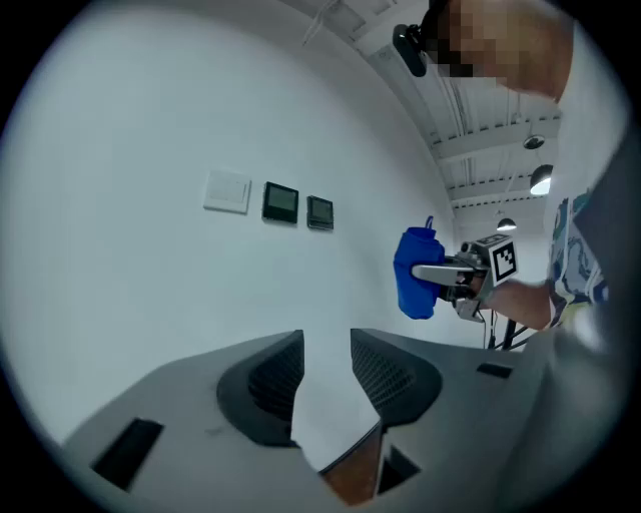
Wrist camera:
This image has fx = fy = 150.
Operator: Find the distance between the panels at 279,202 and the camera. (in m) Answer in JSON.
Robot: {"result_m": 0.336}
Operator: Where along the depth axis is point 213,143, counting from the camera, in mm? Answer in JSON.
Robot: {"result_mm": 241}
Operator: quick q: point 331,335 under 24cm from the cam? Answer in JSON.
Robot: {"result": false}
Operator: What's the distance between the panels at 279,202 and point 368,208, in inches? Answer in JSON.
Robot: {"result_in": 14.7}
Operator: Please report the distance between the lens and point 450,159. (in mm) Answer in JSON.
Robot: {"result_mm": 1380}
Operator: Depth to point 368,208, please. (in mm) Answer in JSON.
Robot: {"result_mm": 572}
